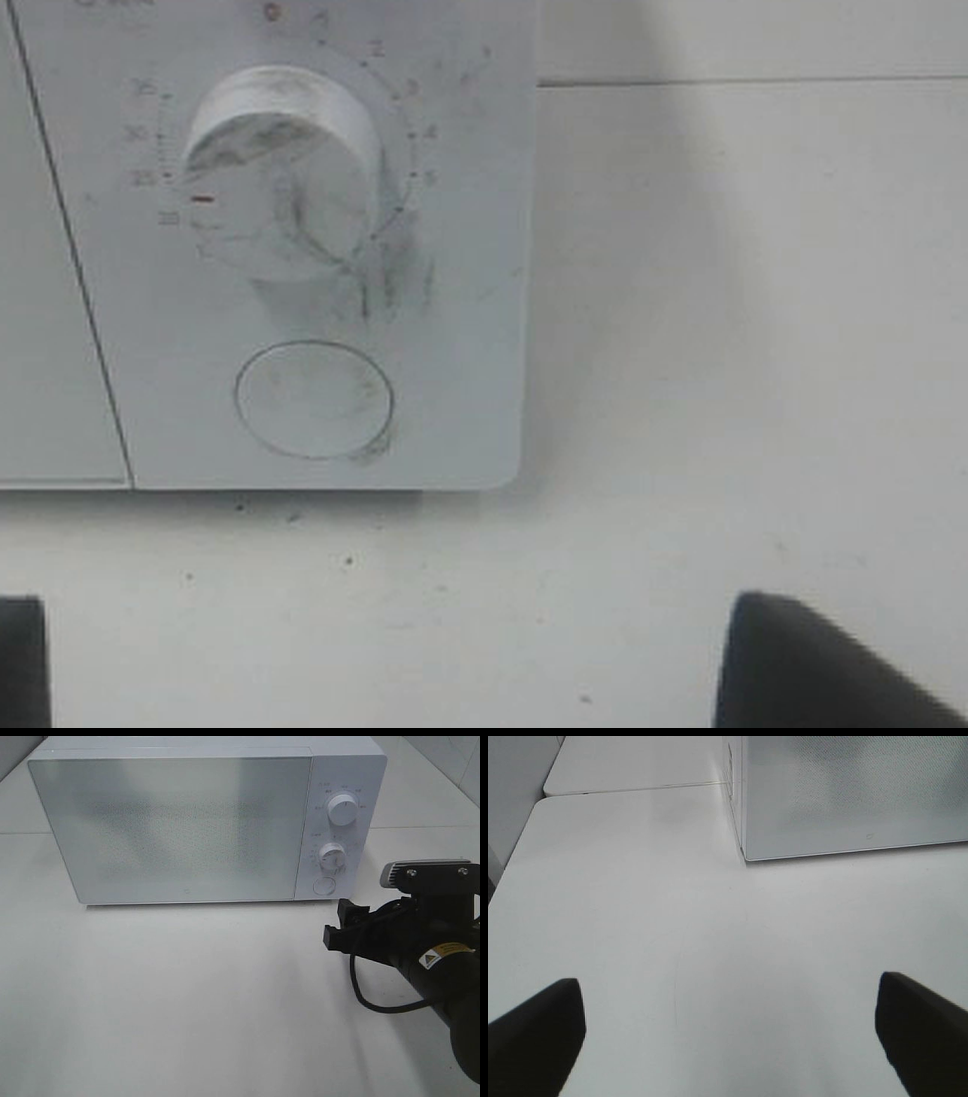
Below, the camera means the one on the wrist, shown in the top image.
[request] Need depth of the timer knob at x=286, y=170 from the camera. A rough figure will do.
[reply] 21 centimeters.
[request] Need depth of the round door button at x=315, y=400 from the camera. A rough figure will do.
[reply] 26 centimeters.
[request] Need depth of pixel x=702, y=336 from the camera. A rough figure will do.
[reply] 36 centimeters.
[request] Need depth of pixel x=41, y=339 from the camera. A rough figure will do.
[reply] 25 centimeters.
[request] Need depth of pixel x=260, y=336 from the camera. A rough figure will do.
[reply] 25 centimeters.
